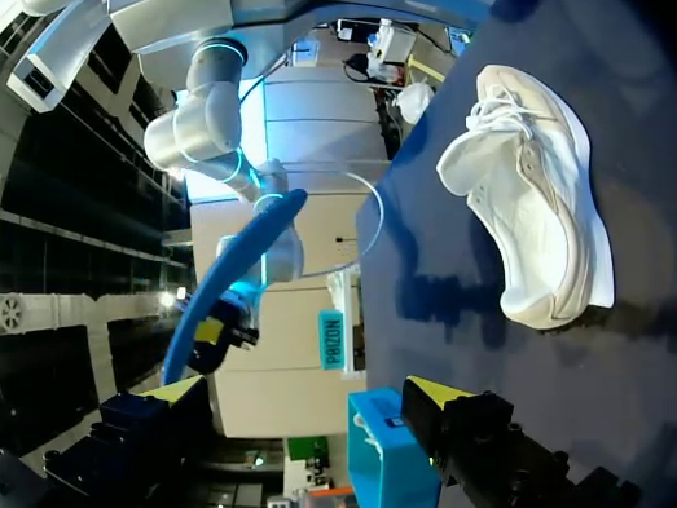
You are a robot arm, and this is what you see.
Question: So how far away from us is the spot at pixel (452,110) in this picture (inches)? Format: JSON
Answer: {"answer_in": 15.9}

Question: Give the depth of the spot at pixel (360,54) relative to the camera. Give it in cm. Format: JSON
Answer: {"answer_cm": 212.6}

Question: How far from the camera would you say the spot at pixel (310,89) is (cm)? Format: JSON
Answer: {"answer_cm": 240.0}

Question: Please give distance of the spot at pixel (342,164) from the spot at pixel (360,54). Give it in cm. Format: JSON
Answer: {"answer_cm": 117.3}

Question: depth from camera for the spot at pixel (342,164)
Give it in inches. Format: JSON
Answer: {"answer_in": 93.1}

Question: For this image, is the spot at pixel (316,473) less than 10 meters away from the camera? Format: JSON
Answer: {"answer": true}

